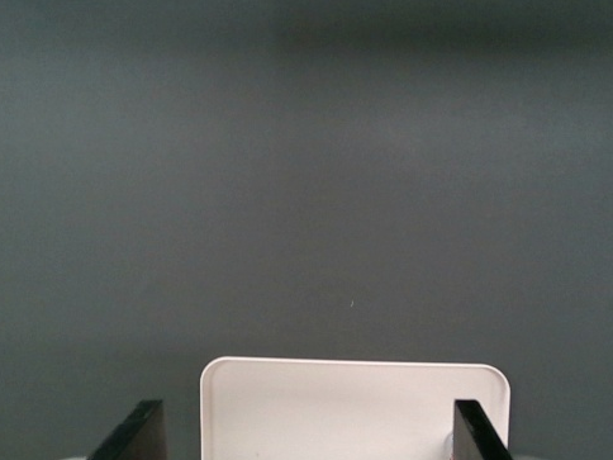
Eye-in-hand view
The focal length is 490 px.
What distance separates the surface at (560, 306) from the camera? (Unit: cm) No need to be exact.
57 cm

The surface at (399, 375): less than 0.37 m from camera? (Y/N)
N

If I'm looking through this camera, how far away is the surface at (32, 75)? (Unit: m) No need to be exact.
0.62 m

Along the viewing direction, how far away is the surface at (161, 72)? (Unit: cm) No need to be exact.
61 cm

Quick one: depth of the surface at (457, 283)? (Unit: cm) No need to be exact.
58 cm

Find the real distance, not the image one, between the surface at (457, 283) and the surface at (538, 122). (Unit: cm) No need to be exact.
22 cm

